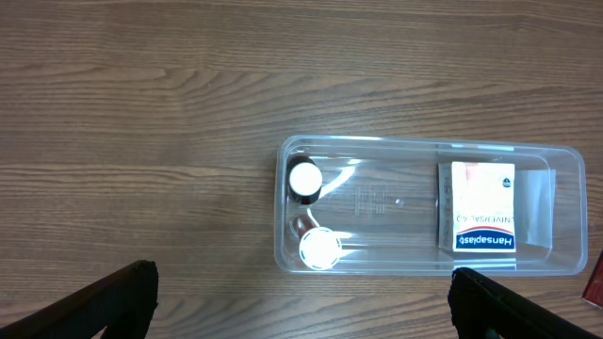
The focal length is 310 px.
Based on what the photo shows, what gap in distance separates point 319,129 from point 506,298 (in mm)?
334

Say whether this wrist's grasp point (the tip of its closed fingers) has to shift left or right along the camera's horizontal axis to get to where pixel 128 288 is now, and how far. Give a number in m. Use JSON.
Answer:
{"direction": "left", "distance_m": 0.045}

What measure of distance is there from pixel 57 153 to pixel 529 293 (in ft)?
2.06

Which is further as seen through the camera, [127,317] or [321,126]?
[321,126]

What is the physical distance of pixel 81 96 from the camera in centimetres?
36.9

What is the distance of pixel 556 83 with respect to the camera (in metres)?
0.43

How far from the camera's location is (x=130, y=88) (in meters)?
0.38

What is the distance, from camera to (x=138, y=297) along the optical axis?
3.35 inches

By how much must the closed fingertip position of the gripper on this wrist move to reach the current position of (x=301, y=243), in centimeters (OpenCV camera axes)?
(0.0, 2.4, 14.6)

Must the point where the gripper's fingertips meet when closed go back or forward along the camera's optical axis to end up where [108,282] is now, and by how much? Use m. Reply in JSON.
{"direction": "back", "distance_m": 0.020}

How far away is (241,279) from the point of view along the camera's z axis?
37.2 centimetres

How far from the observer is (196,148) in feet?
1.24

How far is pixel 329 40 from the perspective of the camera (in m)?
0.40

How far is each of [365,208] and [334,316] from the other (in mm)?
140

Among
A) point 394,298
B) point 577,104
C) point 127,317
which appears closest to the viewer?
point 127,317

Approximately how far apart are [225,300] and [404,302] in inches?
8.85

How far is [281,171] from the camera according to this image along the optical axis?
286 millimetres

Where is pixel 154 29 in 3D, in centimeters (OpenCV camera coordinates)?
(-18.9, -17.8, 38.2)

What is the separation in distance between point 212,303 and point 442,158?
33.3cm

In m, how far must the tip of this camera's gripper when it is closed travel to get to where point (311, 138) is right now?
0.22

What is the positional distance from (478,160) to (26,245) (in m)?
0.54

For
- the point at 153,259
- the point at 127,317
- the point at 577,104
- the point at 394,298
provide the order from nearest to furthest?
the point at 127,317 < the point at 153,259 < the point at 394,298 < the point at 577,104

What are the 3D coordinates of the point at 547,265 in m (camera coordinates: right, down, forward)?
(0.259, 0.100, 0.321)

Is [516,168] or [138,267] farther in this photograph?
[516,168]

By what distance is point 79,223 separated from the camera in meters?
0.36

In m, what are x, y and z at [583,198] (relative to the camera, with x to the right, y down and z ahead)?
(0.300, 0.030, 0.324)

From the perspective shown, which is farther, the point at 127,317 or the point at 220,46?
the point at 220,46
